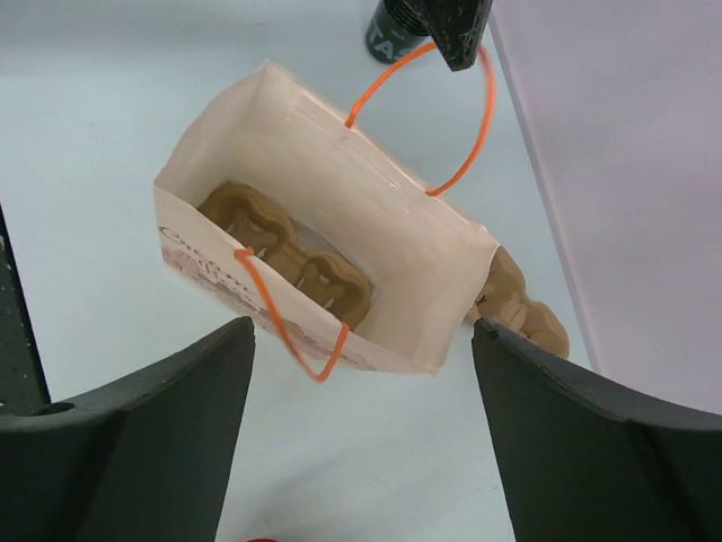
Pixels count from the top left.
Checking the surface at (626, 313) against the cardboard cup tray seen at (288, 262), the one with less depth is the cardboard cup tray seen at (288, 262).
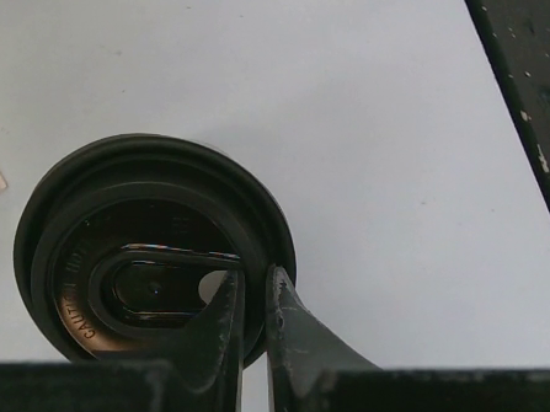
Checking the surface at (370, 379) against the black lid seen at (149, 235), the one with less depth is the surface at (370, 379).
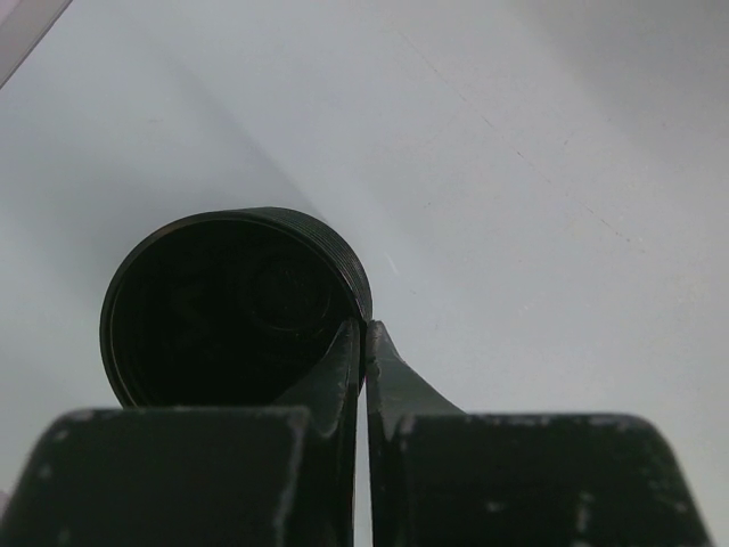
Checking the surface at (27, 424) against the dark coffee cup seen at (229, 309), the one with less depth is the dark coffee cup seen at (229, 309).
